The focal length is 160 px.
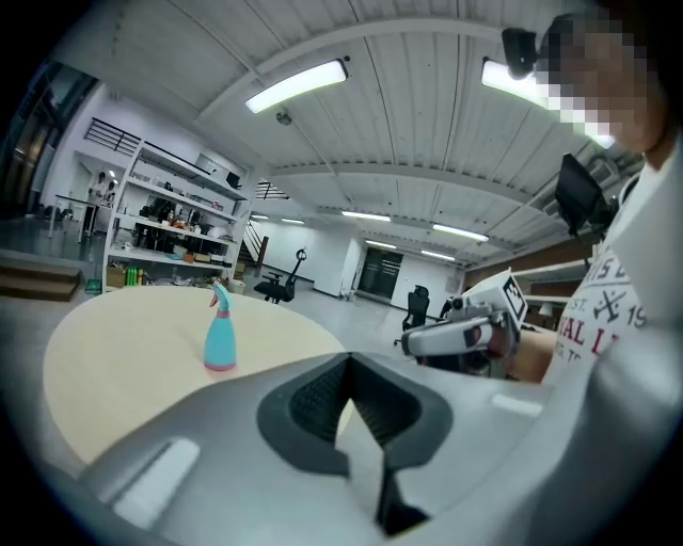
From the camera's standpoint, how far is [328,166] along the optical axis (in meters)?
2.387

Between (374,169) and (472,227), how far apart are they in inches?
110.95

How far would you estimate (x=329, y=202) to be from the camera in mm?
4415

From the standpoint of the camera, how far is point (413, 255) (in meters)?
5.153

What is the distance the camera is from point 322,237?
540.6cm

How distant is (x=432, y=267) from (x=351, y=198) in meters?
3.411

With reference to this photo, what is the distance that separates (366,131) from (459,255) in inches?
185.18

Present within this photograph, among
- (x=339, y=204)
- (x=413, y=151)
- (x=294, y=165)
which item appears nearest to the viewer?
(x=413, y=151)

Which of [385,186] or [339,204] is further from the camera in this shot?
[339,204]

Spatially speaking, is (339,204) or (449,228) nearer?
(449,228)

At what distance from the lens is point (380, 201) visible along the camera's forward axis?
11.719 feet

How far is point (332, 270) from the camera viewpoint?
17.144 ft

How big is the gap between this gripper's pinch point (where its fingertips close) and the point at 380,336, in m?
3.267

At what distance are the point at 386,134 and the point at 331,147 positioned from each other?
92.7 cm

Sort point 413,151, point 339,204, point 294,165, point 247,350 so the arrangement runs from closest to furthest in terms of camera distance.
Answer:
point 247,350
point 413,151
point 294,165
point 339,204

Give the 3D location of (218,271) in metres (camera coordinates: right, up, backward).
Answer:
(-2.370, 0.022, -2.549)

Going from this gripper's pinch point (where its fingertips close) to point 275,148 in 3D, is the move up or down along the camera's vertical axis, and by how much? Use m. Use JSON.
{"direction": "up", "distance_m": 2.311}

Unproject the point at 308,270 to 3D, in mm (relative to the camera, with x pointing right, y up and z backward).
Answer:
(-1260, 78, -5501)

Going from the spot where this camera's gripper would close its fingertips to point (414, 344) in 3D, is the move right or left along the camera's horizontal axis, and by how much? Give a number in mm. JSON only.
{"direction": "right", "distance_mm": 59}

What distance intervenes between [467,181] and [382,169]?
130.2 cm

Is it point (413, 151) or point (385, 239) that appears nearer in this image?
point (413, 151)

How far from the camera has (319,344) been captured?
2.055 ft

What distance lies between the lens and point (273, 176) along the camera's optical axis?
3.079 metres

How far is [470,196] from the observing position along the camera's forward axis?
2.242 m

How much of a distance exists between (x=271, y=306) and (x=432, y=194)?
3.194m

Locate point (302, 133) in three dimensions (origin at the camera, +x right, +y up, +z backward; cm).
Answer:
(-63.9, 208.5, -192.5)

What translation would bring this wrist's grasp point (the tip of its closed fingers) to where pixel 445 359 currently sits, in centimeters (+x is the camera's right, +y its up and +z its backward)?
(11.1, -5.1, -4.9)
